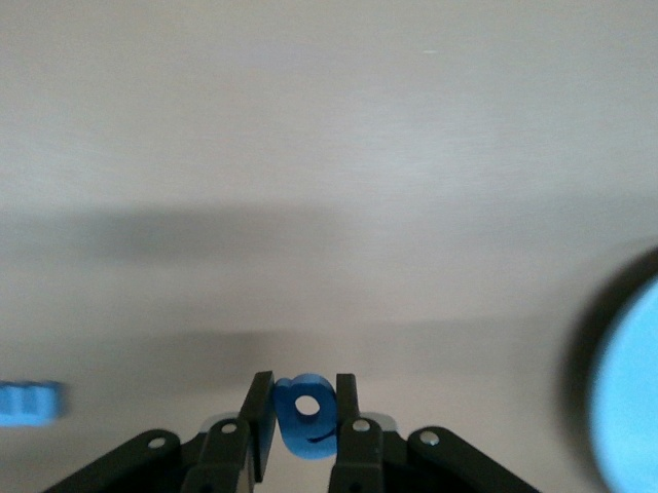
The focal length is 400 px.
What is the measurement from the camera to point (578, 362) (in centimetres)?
25.1

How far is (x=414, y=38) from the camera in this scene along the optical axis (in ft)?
0.72

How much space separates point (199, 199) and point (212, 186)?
0.034 feet

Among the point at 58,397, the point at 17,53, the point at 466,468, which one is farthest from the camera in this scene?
the point at 58,397

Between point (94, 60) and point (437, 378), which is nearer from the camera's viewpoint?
point (94, 60)

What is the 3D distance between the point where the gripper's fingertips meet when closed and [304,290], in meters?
0.08

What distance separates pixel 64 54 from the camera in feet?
0.69

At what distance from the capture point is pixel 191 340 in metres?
0.24

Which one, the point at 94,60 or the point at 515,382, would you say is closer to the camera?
the point at 94,60

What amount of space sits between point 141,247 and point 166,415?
10.4cm

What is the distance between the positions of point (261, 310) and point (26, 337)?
13.8cm

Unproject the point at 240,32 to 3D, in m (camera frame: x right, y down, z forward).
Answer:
(-0.050, -0.118, 0.215)

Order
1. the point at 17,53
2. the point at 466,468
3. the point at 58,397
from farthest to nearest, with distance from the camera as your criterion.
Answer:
the point at 58,397 → the point at 17,53 → the point at 466,468

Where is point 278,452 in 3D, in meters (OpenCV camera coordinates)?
(-0.033, 0.128, 0.248)

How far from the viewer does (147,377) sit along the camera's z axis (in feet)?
0.78

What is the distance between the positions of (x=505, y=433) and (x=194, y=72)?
28.9 cm

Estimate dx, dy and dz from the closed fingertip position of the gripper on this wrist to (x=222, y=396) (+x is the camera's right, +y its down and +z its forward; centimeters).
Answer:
(-5.5, 3.1, 7.7)

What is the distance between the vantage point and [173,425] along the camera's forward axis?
0.24 m

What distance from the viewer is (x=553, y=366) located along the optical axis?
25.0 centimetres

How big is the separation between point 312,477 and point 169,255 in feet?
0.54

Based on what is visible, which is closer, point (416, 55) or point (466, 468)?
point (466, 468)

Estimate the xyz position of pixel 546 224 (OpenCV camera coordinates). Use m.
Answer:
(0.130, -0.014, 0.239)

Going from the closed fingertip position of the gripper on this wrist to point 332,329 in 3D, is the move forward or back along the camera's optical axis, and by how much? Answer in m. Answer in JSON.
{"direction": "forward", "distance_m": 0.076}

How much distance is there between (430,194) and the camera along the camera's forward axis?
233 millimetres

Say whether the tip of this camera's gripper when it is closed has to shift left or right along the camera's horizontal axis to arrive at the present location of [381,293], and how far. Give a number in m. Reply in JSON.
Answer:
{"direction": "right", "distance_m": 0.041}

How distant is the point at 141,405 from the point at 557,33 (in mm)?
328

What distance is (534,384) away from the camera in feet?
0.82
